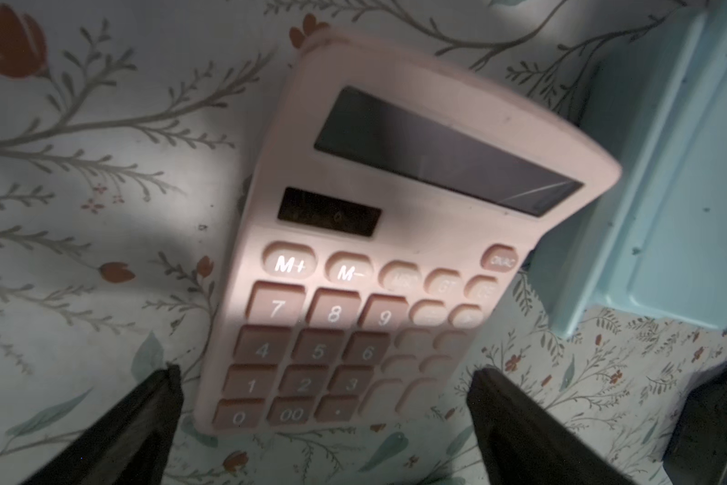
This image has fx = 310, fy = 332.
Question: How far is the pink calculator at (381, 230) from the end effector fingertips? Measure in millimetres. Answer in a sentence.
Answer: Right now, the pink calculator at (381, 230) is 49 mm from the gripper tips.

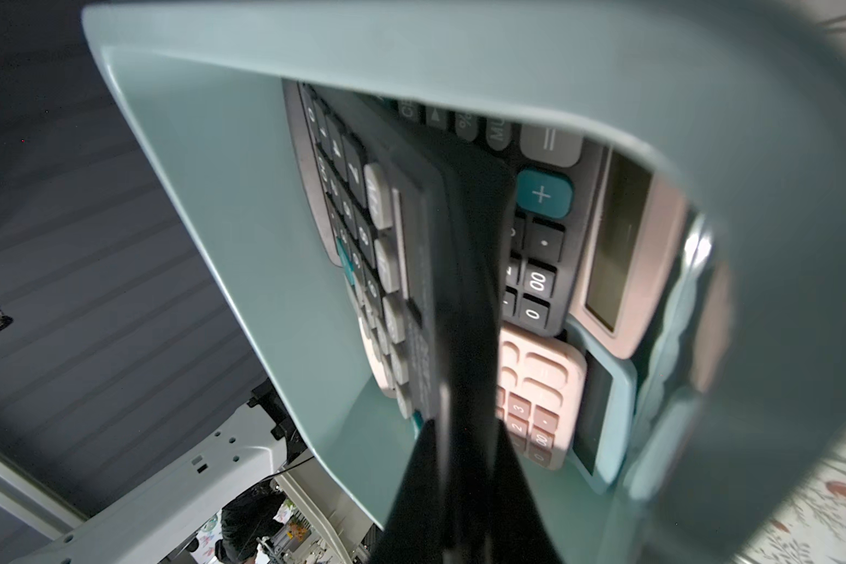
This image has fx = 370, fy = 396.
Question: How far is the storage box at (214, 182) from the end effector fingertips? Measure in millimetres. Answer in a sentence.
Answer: Right now, the storage box at (214, 182) is 155 mm from the gripper tips.

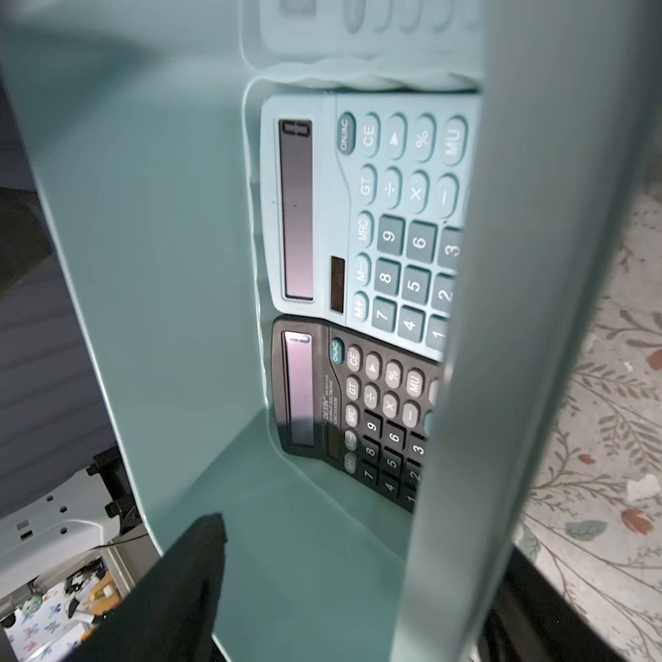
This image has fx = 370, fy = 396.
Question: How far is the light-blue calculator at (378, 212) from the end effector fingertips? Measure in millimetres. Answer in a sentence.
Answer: Right now, the light-blue calculator at (378, 212) is 142 mm from the gripper tips.

